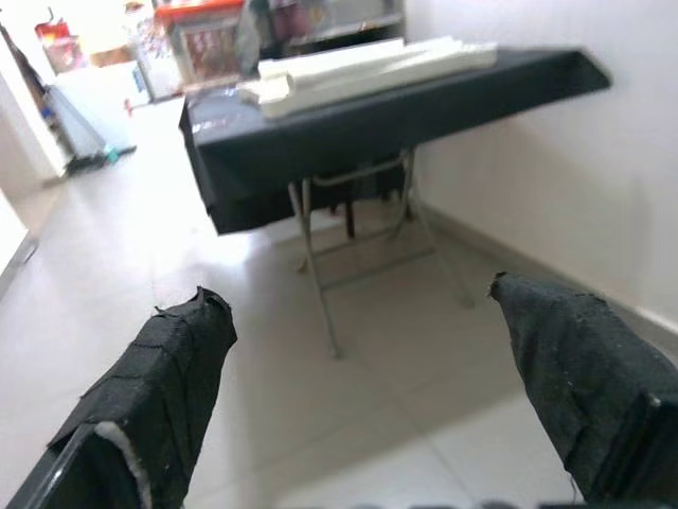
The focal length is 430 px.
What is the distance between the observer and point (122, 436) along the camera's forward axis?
2.44 inches

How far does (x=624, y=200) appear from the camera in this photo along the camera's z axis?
99.0 centimetres

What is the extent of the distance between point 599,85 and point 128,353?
1068mm

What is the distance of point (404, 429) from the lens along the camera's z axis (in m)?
0.97

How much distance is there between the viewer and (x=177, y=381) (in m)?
0.07

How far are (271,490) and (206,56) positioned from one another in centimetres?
151.9

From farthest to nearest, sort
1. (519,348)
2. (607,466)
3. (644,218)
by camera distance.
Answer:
(644,218) > (519,348) > (607,466)

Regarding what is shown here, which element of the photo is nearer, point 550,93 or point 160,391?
point 160,391

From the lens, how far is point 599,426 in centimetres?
7.0

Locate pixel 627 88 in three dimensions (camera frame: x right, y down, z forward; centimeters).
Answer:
(60.1, -35.2, 90.2)

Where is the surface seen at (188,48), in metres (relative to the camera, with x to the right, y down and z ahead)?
(-0.585, -0.787, 1.626)

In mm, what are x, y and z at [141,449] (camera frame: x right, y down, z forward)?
(-31, 29, 65)

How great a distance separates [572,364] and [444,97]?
829 millimetres

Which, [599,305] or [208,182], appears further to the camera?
[208,182]

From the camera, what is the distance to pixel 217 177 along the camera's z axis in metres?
0.72

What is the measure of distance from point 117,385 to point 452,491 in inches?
36.28

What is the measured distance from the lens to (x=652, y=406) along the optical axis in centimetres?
6.1

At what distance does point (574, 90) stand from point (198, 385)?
1.03 metres

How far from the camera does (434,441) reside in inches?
36.74

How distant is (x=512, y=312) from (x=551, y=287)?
1.2cm

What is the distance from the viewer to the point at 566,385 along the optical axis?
0.08 metres

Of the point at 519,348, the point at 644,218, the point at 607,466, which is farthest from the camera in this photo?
the point at 644,218

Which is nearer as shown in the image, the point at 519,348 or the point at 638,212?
the point at 519,348
